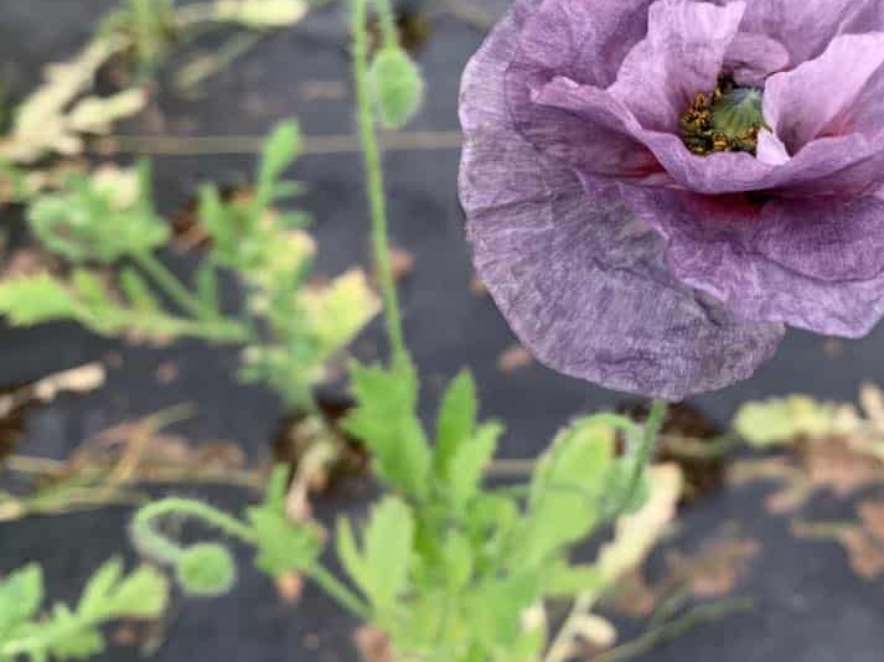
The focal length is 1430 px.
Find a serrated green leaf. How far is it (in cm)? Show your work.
Pixel: (392, 424)
Edges: (373, 366), (413, 498)
Span in the image = √((413 − 373)² + (498 − 366)²) = 138 px
Actual span ≈ 2.7 cm
Depth = focal length × actual span / span in the image = 1430 × 2.7 / 138 = 28.0 cm
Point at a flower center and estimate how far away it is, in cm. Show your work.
Pixel: (724, 119)
Edges: (681, 140), (763, 98)
Span in the image = √((763 − 681)² + (140 − 98)²) = 92 px
Actual span ≈ 1.4 cm
Depth = focal length × actual span / span in the image = 1430 × 1.4 / 92 = 21.8 cm
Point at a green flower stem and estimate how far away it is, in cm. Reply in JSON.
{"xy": [370, 149], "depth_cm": 26.6}
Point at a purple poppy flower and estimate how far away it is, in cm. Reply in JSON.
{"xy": [730, 139], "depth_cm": 21.8}
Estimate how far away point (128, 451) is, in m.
0.39
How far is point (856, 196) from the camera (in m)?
0.21
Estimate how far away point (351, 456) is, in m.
0.39
